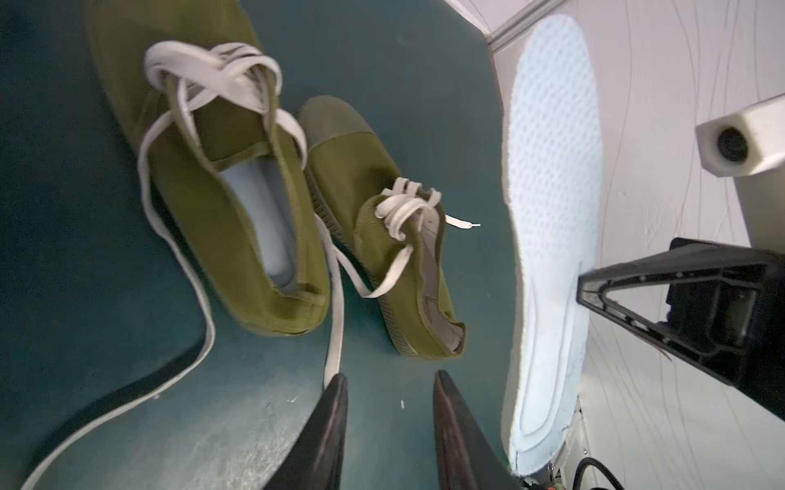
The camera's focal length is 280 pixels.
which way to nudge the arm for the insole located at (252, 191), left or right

Hmm, left.

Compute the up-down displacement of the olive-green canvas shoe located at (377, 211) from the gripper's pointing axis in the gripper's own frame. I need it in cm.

Shift 0.5 cm up to line up.

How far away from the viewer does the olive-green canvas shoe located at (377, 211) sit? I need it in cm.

It's about 22.2 cm away.

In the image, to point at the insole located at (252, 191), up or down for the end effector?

Up, in the camera frame.

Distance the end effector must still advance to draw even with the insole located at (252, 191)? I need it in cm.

Something like 11.4 cm.

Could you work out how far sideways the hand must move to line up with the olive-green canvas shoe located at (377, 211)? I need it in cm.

It's 0.9 cm to the left.

